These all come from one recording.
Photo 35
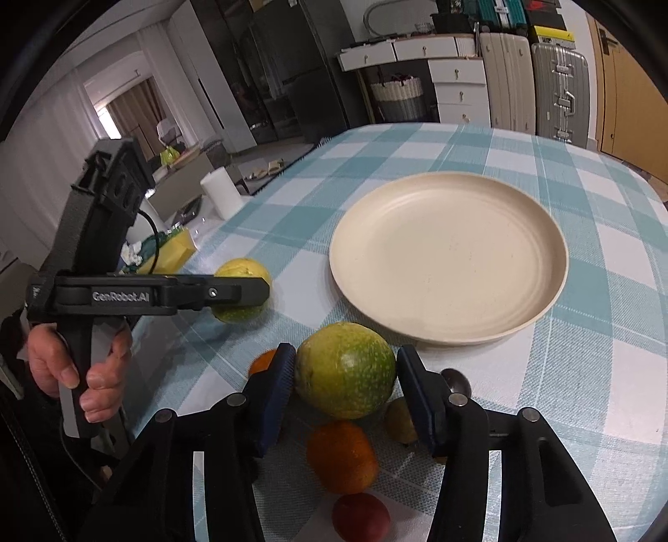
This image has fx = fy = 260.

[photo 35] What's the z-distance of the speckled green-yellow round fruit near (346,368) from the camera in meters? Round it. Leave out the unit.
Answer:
0.10
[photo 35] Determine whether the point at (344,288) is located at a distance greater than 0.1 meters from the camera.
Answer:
yes
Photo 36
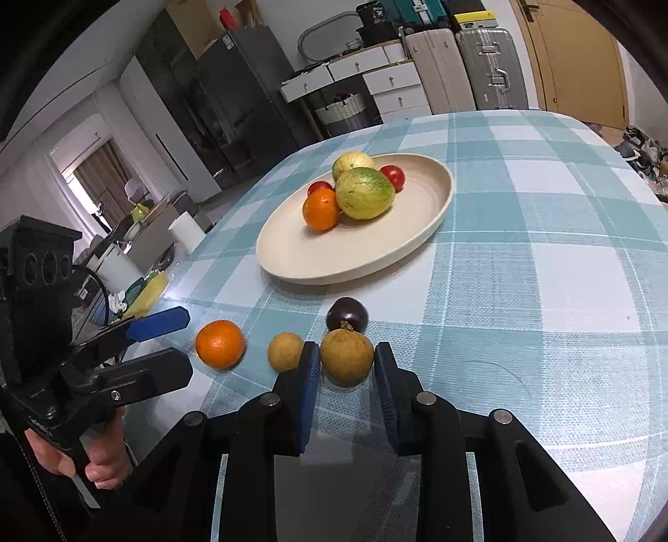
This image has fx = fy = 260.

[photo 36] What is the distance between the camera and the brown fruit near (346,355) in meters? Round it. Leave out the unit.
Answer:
0.13
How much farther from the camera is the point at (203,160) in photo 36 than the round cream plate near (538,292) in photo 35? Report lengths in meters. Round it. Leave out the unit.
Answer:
2.61
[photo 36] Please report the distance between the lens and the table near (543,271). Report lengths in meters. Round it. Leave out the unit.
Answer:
0.14
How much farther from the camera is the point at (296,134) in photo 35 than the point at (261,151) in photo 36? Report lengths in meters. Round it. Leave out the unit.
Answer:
0.34
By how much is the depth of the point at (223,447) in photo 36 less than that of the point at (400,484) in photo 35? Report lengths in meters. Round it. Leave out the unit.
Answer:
0.06
